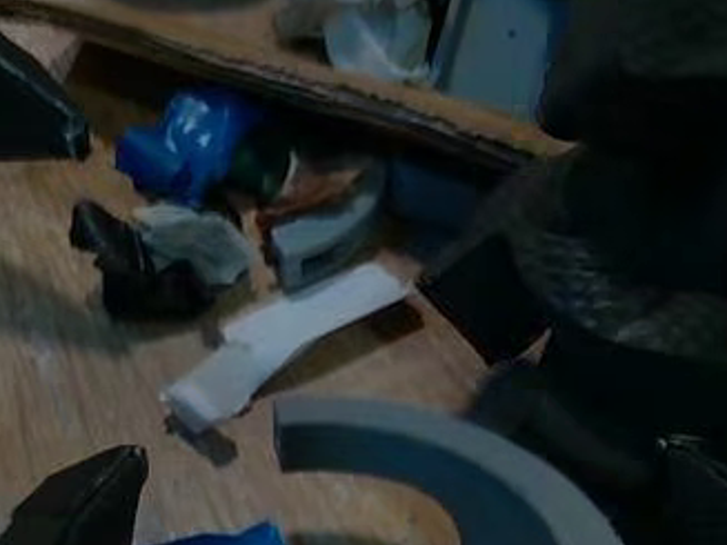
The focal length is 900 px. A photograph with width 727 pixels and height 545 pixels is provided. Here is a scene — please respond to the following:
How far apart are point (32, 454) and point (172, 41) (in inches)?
4.01

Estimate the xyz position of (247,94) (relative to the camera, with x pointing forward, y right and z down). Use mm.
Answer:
(208, -26, -40)

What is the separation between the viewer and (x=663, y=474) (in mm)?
125

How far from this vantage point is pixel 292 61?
0.206 metres

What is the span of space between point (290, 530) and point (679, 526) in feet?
0.232

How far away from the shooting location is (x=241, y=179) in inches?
7.97

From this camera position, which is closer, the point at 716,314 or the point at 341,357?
the point at 716,314

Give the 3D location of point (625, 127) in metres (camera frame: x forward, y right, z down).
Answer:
(0.110, 0.031, -0.017)

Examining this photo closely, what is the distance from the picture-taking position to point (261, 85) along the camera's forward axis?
0.662 ft

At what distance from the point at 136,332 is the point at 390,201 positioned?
0.220 feet

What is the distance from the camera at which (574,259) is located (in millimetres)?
126

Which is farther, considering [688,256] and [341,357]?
[341,357]

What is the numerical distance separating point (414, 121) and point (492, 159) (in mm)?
19

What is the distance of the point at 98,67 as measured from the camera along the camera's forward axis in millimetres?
241

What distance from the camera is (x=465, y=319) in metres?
0.160

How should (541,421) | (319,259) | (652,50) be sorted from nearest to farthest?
(652,50)
(541,421)
(319,259)

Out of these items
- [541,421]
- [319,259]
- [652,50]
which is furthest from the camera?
[319,259]

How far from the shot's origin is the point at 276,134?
207 mm

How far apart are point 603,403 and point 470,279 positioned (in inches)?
1.34

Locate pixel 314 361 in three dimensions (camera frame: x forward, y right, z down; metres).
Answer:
(0.179, -0.010, 0.018)

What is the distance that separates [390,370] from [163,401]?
0.046 m

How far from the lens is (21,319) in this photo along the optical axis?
17.7 centimetres
